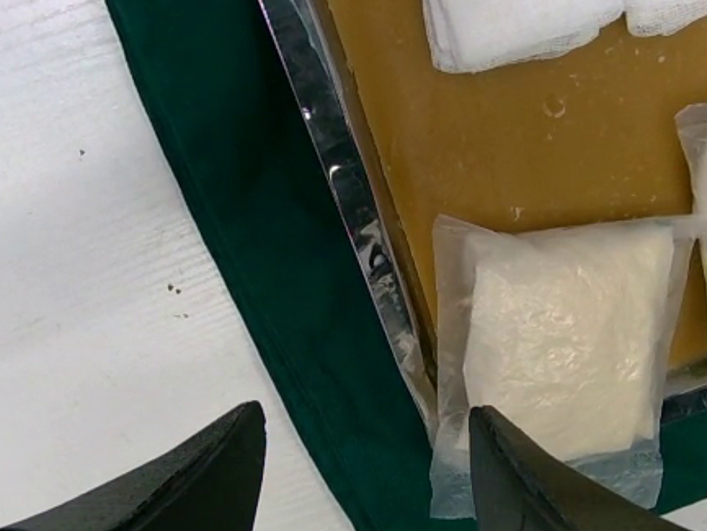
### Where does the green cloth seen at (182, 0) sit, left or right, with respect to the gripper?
left

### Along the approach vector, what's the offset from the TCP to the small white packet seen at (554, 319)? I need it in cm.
approx. 6.7 cm

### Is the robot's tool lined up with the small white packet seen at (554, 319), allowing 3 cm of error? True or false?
false

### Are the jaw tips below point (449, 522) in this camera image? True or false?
false

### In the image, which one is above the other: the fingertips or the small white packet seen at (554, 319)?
the small white packet seen at (554, 319)

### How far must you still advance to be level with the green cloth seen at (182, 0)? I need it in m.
approx. 0.099 m

